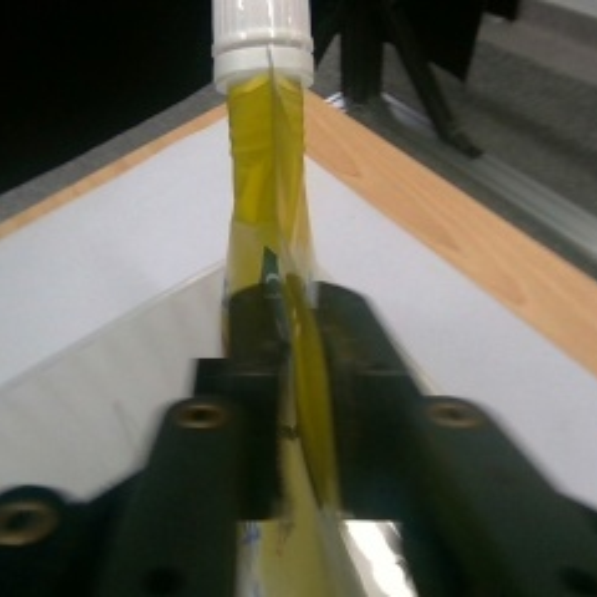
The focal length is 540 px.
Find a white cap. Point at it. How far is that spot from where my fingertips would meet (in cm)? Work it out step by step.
Where the fingertips would meet: at (287, 339), depth ≈ 11.2 cm
White cap: at (262, 31), depth ≈ 9.1 cm
Ahead = object depth - fingertip depth = 9.1 - 11.2 = -2.1 cm
Right of the fingertips ≈ -0.6 cm
Down from the fingertips ≈ -5.4 cm
Straight-line distance = √(ahead² + right² + down²) = √((-2.1)² + (-0.6)² + (-5.4)²) = 5.8 cm
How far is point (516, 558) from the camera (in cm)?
4.8
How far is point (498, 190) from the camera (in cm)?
119.4
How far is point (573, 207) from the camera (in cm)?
113.4
